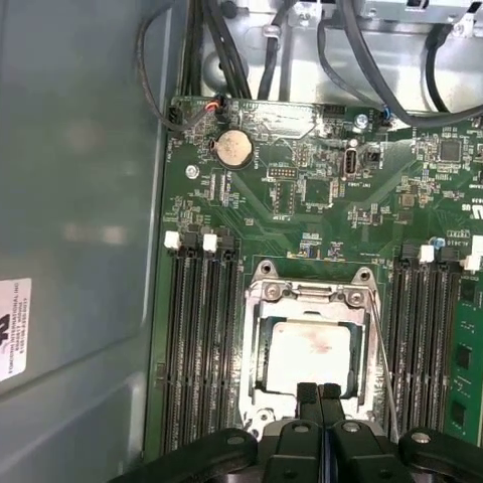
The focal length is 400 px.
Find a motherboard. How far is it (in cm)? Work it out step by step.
Position in the image: (336, 238)
Edge pixels: (383, 425), (385, 113)
Apparent size = √((385 − 383)² + (425 − 113)²) = 312 px
Real size ≈ 17.1 cm
Depth = focal length × real size ÷ apparent size = 400 × 17.1 ÷ 312 = 21.9 cm
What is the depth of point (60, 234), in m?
0.141
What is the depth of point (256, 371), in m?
0.220
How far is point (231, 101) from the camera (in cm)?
22.9
